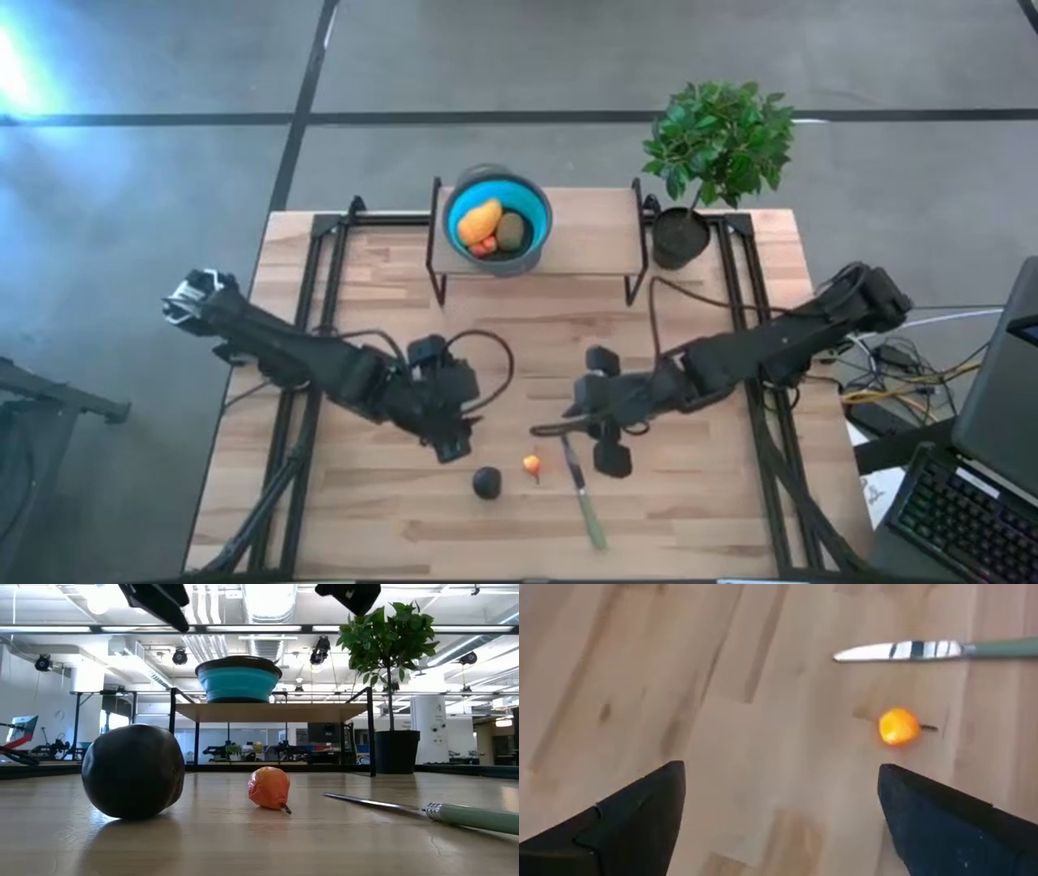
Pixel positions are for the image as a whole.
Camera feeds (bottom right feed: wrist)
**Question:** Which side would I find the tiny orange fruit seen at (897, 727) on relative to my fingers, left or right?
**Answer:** right

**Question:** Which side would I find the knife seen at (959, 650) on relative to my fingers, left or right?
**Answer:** right

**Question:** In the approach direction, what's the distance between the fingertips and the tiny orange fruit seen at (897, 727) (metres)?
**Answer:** 0.162 metres

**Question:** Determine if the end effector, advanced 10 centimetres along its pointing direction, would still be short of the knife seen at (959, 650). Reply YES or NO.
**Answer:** YES

